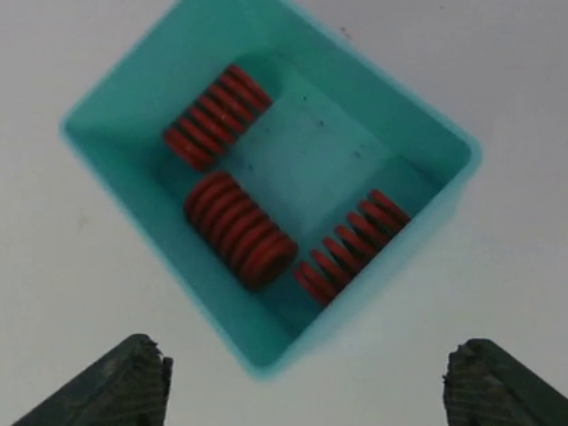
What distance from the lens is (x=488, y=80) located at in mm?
253

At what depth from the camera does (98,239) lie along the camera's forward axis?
296 millimetres

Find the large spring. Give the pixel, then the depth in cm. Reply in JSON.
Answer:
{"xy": [239, 230], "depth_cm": 24.0}

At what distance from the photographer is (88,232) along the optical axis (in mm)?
299

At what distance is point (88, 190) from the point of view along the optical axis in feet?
1.003

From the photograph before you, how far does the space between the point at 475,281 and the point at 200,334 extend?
0.131m

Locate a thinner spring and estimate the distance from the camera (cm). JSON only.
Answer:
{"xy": [216, 114], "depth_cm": 26.5}

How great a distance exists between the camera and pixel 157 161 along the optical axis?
11.23 inches

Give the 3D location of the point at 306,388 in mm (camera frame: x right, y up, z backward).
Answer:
(10, -78, -245)

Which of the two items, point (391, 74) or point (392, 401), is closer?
point (392, 401)

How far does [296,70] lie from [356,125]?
44 millimetres

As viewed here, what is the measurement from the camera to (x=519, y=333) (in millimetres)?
224

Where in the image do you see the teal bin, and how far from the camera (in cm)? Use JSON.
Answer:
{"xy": [145, 201], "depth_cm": 23.9}

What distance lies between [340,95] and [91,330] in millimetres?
175

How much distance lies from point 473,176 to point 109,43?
230 mm

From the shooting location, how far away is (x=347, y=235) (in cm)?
22.8

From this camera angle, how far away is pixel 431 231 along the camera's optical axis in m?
0.244

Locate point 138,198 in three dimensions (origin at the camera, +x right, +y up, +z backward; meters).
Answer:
(-0.062, 0.006, -0.231)

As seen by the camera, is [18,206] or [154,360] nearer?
[154,360]

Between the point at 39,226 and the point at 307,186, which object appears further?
the point at 39,226
